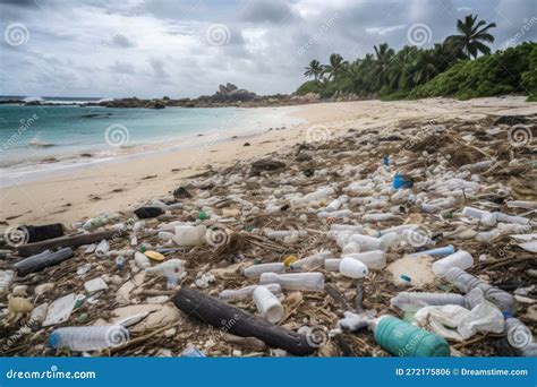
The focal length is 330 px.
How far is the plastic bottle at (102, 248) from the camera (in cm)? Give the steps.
Opposite edges: (96, 255), (108, 242)
Actual size ~ 19.3 cm
Apparent size = sqrt((108 - 96)**2 + (255 - 242)**2) = 18 px
Depth = focal length * actual size / apparent size = 330 * 19.3 / 18 = 353.8 cm
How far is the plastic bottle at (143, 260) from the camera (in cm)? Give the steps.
Opposite edges: (135, 252), (147, 267)
Actual size ~ 18.9 cm
Apparent size = sqrt((147 - 135)**2 + (267 - 252)**2) = 19 px
Depth = focal length * actual size / apparent size = 330 * 18.9 / 19 = 328.3 cm
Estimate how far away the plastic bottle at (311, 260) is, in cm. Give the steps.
Opposite edges: (290, 268), (332, 253)
Actual size ~ 37.8 cm
Apparent size = sqrt((332 - 290)**2 + (268 - 253)**2) = 45 px
Depth = focal length * actual size / apparent size = 330 * 37.8 / 45 = 277.2 cm
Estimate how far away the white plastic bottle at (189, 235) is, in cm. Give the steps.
Opposite edges: (172, 237), (205, 235)
Actual size ~ 33.6 cm
Apparent size = sqrt((205 - 172)**2 + (237 - 235)**2) = 33 px
Depth = focal length * actual size / apparent size = 330 * 33.6 / 33 = 336.0 cm
